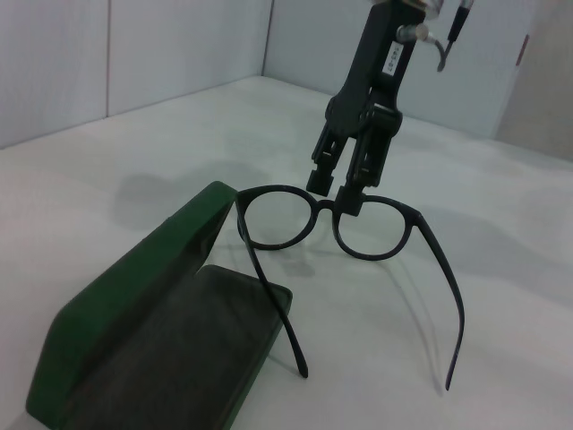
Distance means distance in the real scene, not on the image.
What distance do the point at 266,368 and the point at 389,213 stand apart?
263 mm

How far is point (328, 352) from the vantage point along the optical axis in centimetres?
33.7

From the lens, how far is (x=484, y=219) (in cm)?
55.9

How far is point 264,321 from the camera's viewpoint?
1.120ft

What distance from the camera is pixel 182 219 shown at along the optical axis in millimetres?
283

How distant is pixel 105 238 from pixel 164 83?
35.1 centimetres

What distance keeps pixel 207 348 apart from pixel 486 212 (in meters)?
0.377

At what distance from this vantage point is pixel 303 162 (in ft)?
2.027

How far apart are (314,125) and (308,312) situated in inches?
16.65

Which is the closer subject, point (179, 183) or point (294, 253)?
point (294, 253)

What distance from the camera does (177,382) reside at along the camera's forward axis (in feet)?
0.946

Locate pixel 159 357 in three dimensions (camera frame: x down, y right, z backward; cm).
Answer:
(7.7, -6.6, -30.1)

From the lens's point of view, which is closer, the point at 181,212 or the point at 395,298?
the point at 181,212

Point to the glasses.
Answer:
(372, 227)

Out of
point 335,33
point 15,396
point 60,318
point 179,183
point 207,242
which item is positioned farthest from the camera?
point 335,33

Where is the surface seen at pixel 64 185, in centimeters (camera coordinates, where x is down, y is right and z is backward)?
(-2.7, -18.6, -47.1)

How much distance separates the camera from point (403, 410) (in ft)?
0.999

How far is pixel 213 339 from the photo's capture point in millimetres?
320
